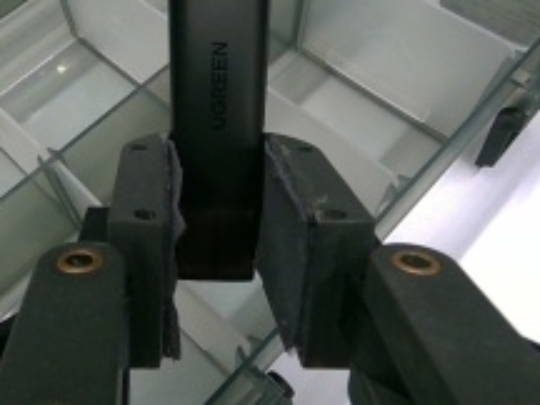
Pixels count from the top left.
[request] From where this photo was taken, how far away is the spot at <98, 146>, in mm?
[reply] ~132 millimeters
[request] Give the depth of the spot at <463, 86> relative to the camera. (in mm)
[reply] ~157 millimeters
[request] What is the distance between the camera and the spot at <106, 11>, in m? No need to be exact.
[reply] ~0.16 meters
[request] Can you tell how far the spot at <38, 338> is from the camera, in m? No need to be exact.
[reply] ~0.05 meters
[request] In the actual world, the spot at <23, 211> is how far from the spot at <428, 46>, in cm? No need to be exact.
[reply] ~12 centimeters
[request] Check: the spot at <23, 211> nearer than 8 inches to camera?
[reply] yes
